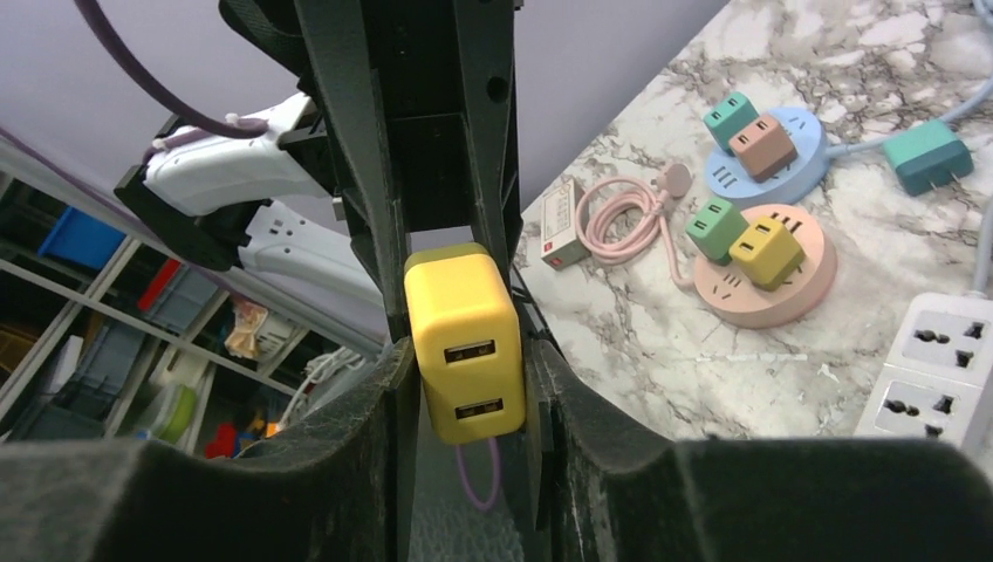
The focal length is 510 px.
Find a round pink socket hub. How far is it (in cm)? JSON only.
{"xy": [808, 287], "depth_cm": 38.7}
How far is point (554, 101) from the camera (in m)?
0.755
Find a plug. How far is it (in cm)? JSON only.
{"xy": [464, 338], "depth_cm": 12.0}
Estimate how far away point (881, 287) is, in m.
0.374
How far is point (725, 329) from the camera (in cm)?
44.6
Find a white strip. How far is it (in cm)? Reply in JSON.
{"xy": [937, 376], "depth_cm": 29.8}
